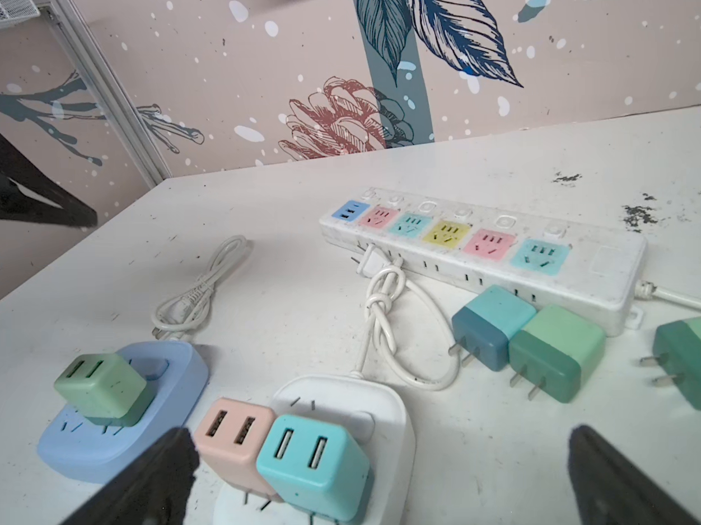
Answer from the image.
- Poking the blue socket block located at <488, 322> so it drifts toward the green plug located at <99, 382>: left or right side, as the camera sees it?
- Right.
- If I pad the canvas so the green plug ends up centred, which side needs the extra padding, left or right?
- Left.
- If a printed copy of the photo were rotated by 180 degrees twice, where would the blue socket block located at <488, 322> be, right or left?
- Right.
